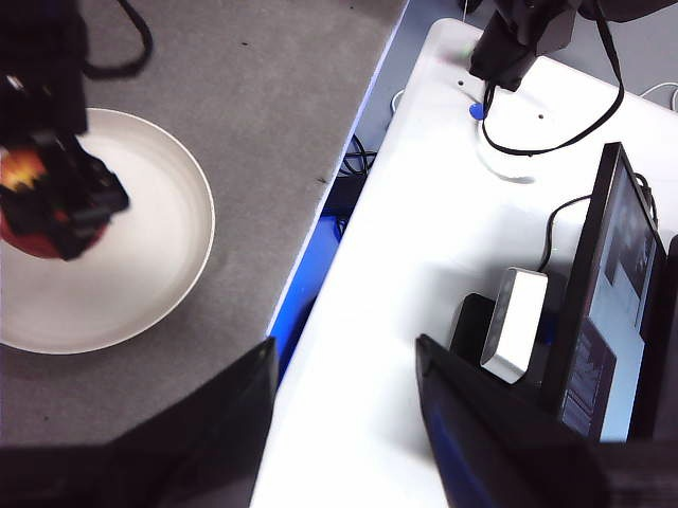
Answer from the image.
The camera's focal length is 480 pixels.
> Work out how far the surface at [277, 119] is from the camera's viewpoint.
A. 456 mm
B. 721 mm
A
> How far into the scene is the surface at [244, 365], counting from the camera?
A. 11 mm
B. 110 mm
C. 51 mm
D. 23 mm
B
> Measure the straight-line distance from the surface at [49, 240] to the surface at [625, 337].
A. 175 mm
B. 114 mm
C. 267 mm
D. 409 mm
D
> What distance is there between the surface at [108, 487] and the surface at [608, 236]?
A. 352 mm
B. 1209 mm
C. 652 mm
A
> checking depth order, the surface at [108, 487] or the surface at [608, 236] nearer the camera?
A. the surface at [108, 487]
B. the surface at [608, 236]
A
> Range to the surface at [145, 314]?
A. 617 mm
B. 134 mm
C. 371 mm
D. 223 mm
C
